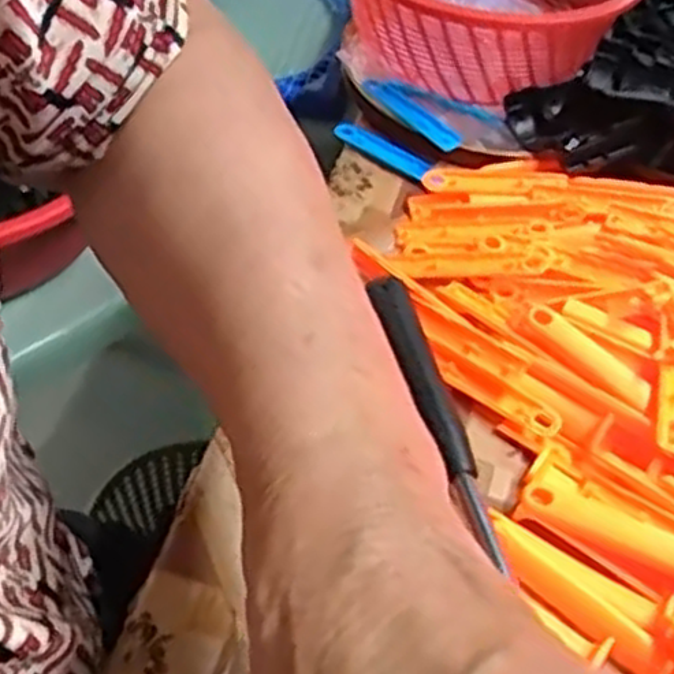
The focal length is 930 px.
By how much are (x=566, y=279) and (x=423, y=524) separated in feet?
0.83

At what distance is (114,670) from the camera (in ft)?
1.04

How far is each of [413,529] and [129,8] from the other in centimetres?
19.1

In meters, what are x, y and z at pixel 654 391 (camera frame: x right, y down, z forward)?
(0.130, 0.021, 0.388)

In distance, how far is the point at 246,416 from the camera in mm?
238

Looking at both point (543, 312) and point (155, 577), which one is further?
point (543, 312)

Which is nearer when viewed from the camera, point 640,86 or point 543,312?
point 543,312

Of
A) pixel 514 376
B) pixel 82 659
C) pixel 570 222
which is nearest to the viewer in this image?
pixel 82 659

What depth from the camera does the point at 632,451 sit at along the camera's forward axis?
38.5 cm

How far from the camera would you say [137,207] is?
0.998 feet

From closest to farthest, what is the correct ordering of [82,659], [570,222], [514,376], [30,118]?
[30,118], [82,659], [514,376], [570,222]

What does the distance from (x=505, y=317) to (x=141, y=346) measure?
0.86 metres

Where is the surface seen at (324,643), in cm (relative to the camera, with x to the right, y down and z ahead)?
(-0.2, 5.8, 18.6)

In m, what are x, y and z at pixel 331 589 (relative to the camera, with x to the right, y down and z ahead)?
(-0.001, 0.049, 0.192)

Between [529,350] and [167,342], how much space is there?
16.5cm

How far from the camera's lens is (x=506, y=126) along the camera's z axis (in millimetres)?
517

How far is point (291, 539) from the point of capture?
20.3cm

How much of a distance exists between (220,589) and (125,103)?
17.2 cm

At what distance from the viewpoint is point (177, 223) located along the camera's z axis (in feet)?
0.95

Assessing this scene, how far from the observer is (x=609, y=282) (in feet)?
1.41

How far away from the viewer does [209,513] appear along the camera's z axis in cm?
35.6

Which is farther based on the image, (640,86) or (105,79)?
(640,86)

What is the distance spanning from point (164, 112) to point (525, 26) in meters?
0.23
